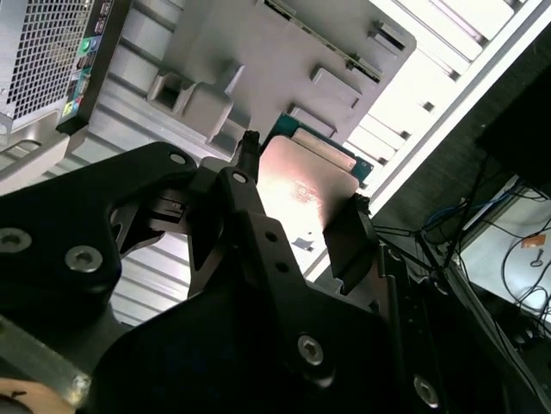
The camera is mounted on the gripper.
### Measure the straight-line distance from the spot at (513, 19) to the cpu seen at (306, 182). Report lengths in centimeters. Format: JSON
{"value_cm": 35.0}

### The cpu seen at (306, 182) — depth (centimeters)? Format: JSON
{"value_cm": 14.1}

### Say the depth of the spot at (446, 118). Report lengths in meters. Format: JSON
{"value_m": 0.392}

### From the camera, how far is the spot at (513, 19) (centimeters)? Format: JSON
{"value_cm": 34.0}

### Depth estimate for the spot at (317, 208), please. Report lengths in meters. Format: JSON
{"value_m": 0.147}

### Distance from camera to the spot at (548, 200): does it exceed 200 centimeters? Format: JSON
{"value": false}

